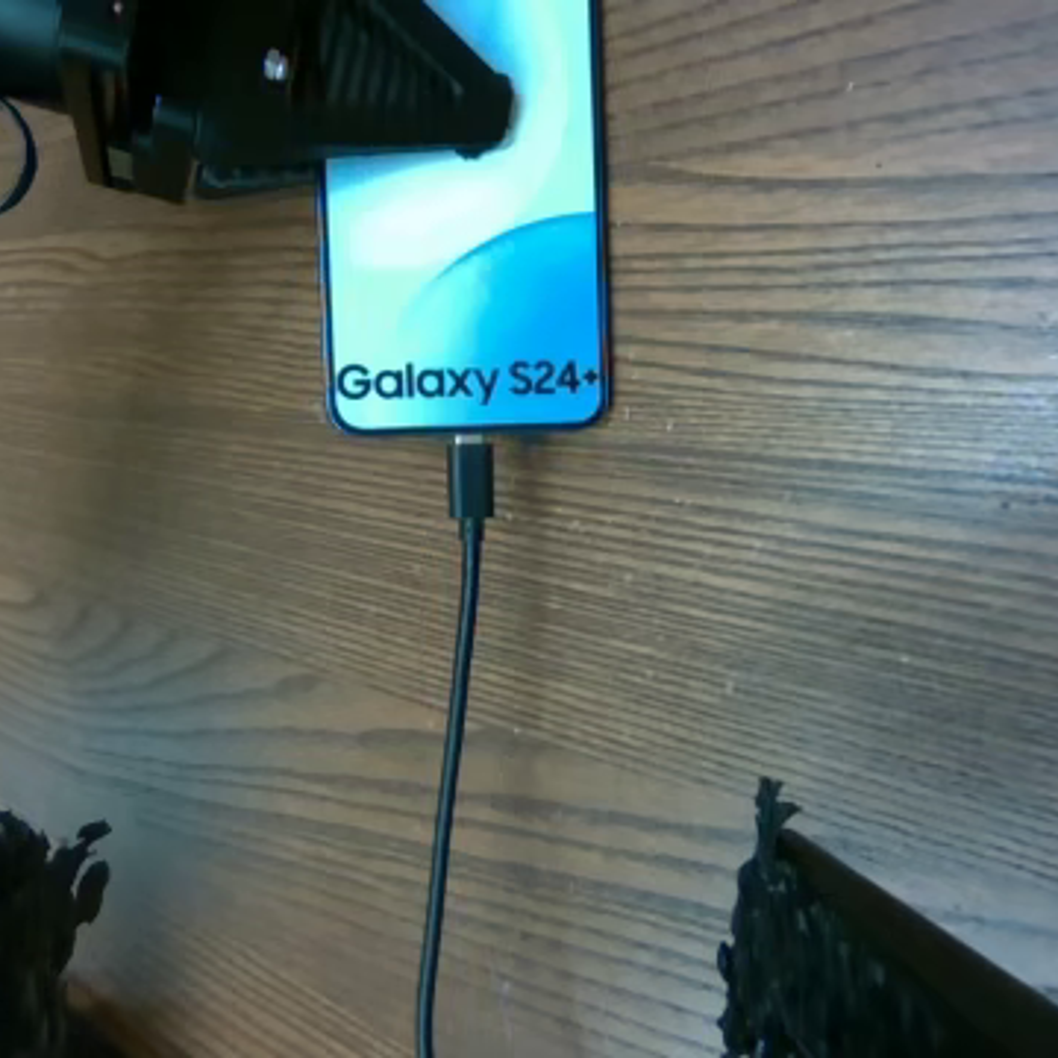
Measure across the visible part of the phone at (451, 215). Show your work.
Real span ≈ 7.5 cm
Edges: (321, 219), (603, 212)
Apparent span = √((603 − 321)² + (219 − 212)²) = 282 px
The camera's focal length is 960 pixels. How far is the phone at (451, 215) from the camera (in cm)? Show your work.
Distance from the camera = focal length × real span ÷ apparent span = 960 × 7.5 ÷ 282 = 25.5 cm
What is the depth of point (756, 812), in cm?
24.3
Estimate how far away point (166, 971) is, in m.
0.406
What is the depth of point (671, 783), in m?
0.257
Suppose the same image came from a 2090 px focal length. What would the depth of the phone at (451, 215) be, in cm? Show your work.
Distance from the camera = focal length × real span ÷ apparent span = 2090 × 7.5 ÷ 282 = 55.6 cm
